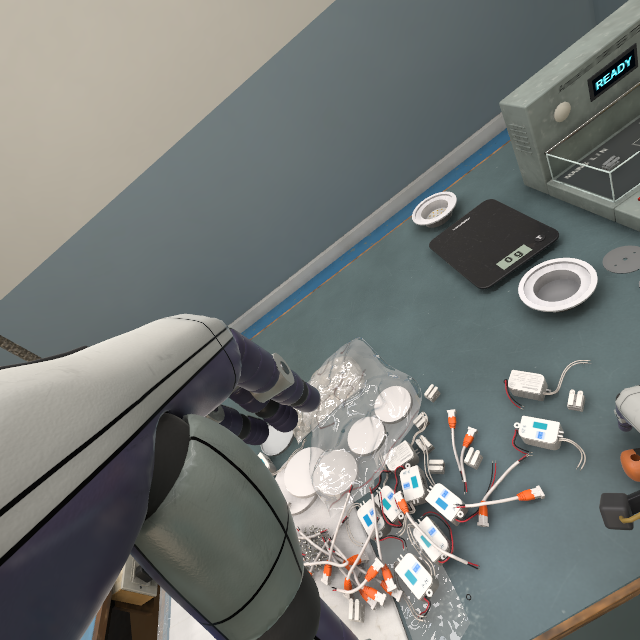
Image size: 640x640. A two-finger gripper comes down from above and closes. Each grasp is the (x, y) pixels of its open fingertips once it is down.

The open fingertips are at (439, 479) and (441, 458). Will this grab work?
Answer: Yes

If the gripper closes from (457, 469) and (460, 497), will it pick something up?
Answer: No

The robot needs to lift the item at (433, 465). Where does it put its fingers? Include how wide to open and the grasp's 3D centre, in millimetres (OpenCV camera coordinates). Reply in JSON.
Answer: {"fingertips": [[437, 455], [438, 481]], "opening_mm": 38, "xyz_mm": [175, 221, 585]}

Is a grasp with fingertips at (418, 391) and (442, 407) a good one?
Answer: Yes

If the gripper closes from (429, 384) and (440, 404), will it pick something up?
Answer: Yes

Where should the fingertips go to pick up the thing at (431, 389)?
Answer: [[424, 404], [440, 384]]

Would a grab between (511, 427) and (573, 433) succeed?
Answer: Yes

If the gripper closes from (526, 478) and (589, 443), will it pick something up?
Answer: No

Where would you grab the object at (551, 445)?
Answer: [[542, 456], [543, 415]]

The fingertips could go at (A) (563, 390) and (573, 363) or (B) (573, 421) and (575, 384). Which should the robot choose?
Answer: B

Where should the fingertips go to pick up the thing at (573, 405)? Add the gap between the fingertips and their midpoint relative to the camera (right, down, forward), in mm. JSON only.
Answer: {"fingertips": [[554, 396], [601, 408]], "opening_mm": 56, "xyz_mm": [348, 111, 533]}

